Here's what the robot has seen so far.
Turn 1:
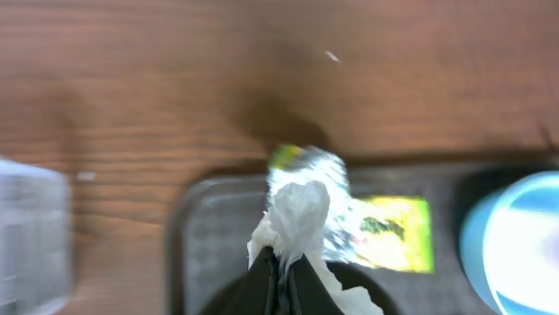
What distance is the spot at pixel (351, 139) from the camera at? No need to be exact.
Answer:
0.26 meters.
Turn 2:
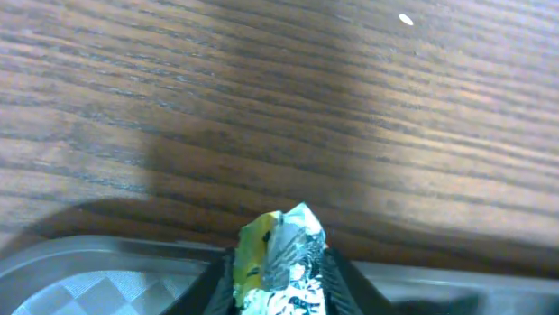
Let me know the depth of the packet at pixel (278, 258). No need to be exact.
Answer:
0.08 meters.
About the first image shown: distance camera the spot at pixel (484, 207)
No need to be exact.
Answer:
0.23 meters.
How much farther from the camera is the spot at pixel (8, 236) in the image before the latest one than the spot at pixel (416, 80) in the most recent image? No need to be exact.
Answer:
0.04 meters.
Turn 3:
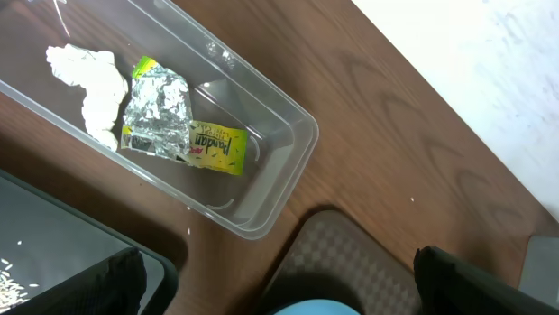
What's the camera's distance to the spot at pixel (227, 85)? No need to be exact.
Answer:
0.30 meters.
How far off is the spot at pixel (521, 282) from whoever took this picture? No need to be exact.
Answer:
0.54 meters.
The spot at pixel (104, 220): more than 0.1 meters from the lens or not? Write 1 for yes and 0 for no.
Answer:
1
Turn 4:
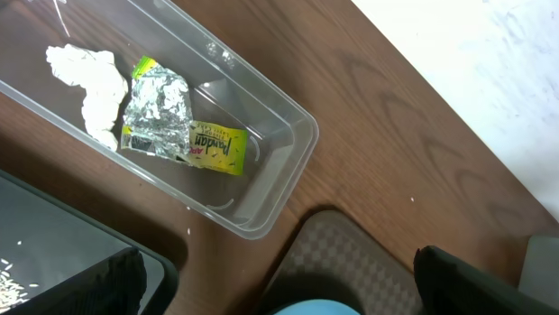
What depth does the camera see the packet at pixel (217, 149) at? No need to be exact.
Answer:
0.33 meters.
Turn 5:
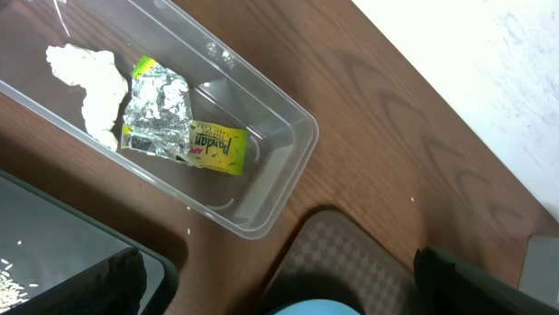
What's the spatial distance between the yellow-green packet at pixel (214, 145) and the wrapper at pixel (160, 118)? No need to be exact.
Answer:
0.06 meters.
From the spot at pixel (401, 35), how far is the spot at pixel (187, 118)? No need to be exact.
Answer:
0.38 meters.
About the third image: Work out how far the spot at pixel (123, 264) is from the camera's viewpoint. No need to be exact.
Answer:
0.08 meters.
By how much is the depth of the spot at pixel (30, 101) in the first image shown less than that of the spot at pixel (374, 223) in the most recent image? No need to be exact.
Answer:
0.17 meters.
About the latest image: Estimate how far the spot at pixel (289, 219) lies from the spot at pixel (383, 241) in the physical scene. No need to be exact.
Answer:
0.16 meters.
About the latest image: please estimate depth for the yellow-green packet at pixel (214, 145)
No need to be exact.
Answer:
0.33 meters.
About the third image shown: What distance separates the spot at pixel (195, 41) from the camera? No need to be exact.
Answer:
0.27 meters.
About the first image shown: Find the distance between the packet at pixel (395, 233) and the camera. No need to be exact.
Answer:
0.23 meters.
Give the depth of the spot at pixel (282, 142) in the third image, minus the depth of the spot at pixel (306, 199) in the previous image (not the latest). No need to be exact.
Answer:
-0.05 meters.
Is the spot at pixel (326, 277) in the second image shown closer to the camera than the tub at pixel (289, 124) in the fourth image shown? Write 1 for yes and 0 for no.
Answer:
1
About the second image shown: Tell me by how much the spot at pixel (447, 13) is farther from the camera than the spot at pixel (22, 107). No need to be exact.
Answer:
0.04 meters.
